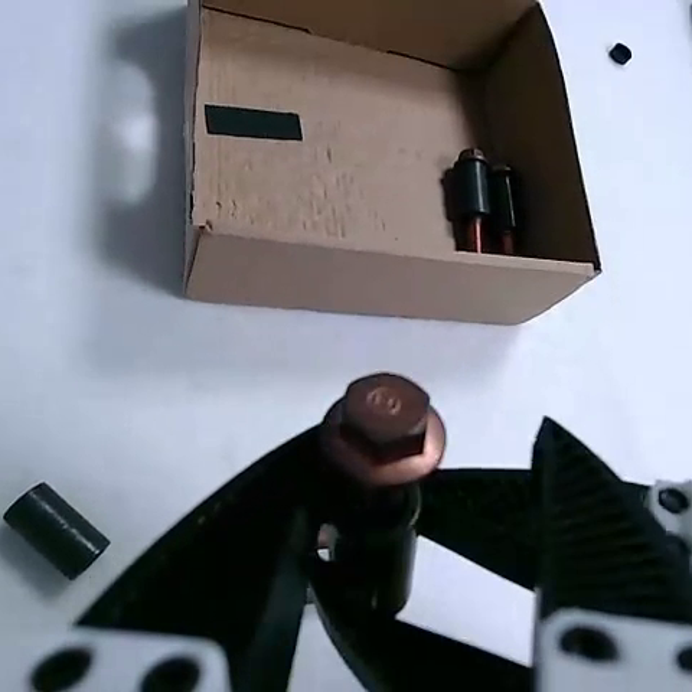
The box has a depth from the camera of 14 inches.
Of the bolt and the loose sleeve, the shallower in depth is the bolt.
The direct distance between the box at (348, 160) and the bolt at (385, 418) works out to 11 inches.
